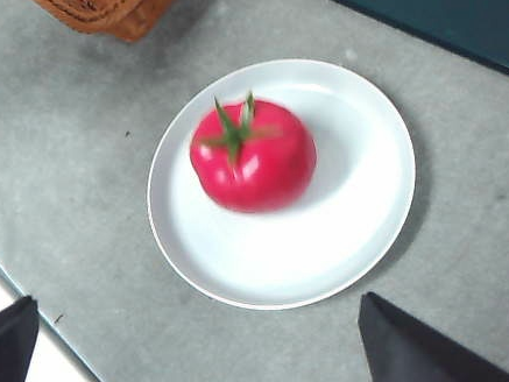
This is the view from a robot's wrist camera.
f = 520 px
In reality, the white plate at 284,259 is 7.3 inches wide.
The tomato at 253,151 is roughly 3.2 inches across.
